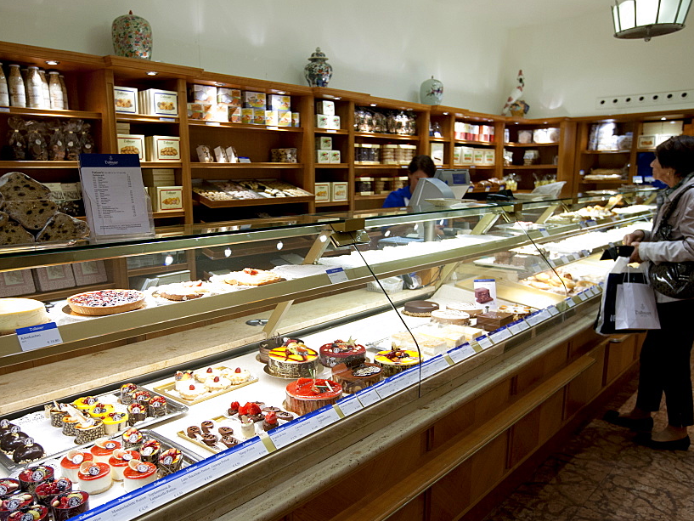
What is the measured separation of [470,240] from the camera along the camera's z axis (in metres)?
3.16

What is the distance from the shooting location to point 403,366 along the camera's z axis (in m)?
2.29

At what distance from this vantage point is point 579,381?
3.44 m

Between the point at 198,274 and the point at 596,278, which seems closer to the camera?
the point at 198,274

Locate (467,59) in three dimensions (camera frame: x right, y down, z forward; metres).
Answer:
(1.92, -3.19, 8.52)

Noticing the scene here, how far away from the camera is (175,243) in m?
1.81

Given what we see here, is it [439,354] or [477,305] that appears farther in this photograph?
[477,305]

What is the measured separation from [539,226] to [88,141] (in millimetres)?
3495

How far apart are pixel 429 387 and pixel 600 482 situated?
5.18 ft

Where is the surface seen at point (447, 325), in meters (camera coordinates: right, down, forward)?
(0.54, 0.35, 2.88)

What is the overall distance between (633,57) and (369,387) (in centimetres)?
803

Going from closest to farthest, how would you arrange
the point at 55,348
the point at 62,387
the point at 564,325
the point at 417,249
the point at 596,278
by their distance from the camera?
the point at 55,348 → the point at 62,387 → the point at 417,249 → the point at 564,325 → the point at 596,278

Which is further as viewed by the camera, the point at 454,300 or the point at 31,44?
the point at 31,44

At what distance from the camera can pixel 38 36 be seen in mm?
4316

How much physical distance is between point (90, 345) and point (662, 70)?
342 inches

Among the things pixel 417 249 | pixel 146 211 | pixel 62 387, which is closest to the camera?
pixel 146 211

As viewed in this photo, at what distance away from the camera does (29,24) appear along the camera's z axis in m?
4.26

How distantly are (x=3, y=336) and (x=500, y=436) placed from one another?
2.15 m

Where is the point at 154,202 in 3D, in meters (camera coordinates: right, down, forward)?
(-1.63, -0.49, 4.61)

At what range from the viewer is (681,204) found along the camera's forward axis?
10.2 ft

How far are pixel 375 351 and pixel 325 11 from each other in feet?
16.8

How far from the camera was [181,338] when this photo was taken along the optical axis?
2620mm

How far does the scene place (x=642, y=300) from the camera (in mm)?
3280
